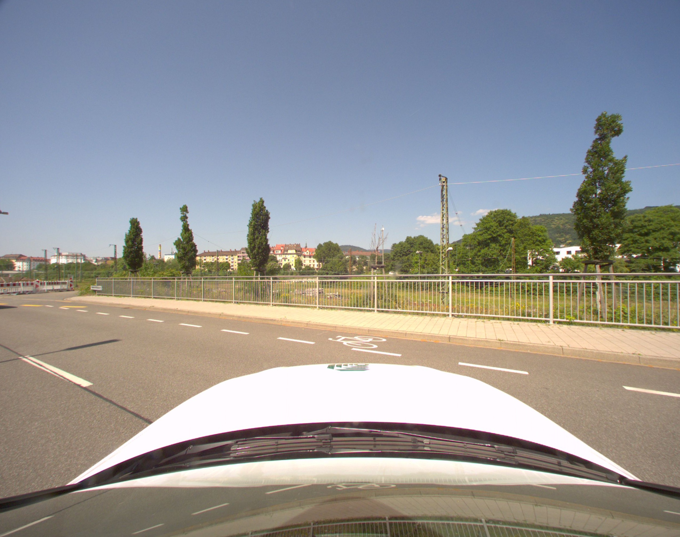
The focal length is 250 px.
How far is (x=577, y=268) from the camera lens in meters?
63.3

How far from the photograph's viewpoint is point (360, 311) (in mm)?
9349

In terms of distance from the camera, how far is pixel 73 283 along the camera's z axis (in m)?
29.7

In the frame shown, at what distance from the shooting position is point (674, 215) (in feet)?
187

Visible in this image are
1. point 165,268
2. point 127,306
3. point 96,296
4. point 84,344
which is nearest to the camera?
point 84,344

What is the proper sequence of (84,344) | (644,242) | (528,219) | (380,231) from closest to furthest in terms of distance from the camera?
(84,344) → (380,231) → (644,242) → (528,219)

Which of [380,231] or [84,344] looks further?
[380,231]

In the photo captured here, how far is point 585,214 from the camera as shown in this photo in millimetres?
7549

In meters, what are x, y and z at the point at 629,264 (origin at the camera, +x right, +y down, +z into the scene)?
(77.75, -0.62, 69.42)

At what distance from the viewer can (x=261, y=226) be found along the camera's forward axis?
14.3m

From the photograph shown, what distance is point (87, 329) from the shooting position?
7.51 metres

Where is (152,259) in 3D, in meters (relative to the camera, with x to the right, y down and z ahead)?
(-24.06, -0.91, 31.83)

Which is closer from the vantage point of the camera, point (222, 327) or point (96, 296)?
point (222, 327)

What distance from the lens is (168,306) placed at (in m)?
12.2

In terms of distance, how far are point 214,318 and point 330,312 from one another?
4176 millimetres

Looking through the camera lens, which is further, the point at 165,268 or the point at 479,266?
the point at 479,266

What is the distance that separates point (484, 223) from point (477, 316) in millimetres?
82129

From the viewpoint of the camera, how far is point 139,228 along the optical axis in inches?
835

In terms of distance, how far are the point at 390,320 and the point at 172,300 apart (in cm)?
1359

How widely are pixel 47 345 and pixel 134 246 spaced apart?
18572 millimetres

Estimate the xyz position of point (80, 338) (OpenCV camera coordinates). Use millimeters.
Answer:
(-6746, 1790, 6487)

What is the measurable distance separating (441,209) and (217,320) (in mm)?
19435

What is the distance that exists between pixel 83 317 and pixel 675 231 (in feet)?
306
